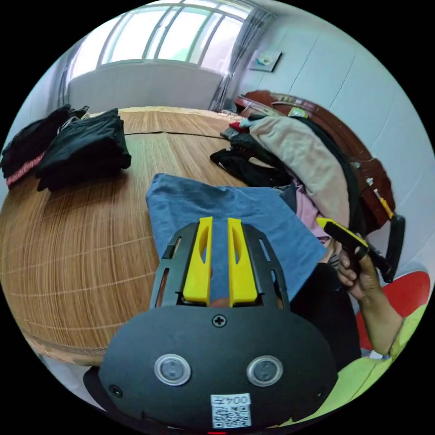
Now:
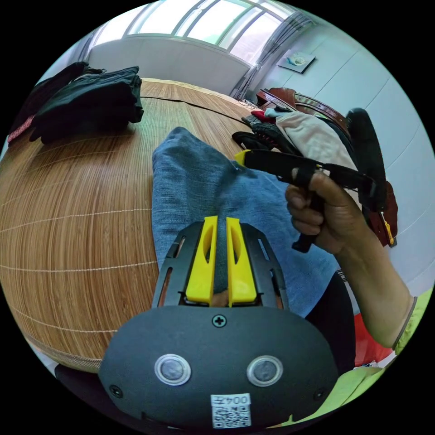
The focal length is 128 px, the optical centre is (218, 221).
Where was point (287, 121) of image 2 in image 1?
[260, 128]
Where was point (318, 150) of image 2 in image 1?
[291, 150]
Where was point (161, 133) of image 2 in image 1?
[149, 172]
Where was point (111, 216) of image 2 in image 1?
[124, 246]
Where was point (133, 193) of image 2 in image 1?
[137, 227]
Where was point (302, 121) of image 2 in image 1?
[274, 125]
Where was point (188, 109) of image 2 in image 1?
[169, 140]
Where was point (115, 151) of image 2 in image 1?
[117, 195]
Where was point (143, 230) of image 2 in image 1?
[148, 252]
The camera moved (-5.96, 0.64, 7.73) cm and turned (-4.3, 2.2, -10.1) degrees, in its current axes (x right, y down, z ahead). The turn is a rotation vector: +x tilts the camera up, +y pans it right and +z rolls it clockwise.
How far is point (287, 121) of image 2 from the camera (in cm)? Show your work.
In image 1: (260, 128)
Lens distortion: too large to triangulate
Estimated depth ~ 52.5 cm
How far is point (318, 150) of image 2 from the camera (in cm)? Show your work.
In image 1: (291, 150)
Lens distortion: too large to triangulate
Estimated depth ~ 44.9 cm
